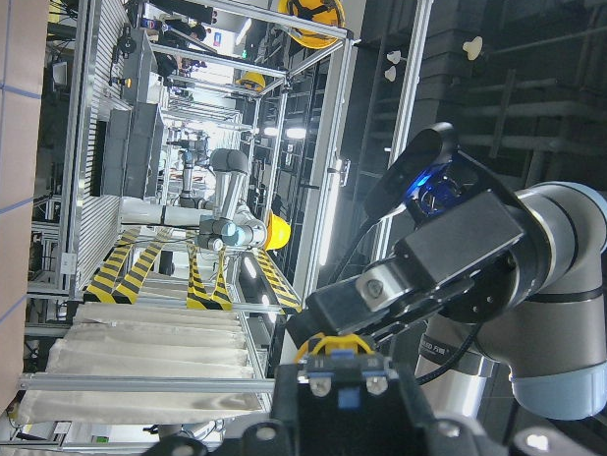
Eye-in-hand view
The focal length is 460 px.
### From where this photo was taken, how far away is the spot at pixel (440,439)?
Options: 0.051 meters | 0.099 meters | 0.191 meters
0.099 meters

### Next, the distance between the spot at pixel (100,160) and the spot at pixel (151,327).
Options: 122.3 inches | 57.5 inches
57.5 inches

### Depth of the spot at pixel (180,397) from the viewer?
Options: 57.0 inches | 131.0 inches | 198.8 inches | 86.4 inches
86.4 inches

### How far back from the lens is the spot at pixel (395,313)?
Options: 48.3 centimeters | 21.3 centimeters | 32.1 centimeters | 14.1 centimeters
21.3 centimeters

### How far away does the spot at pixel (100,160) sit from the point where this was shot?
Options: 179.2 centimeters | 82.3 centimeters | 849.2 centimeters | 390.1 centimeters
179.2 centimeters

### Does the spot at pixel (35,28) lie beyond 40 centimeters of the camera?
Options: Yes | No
Yes

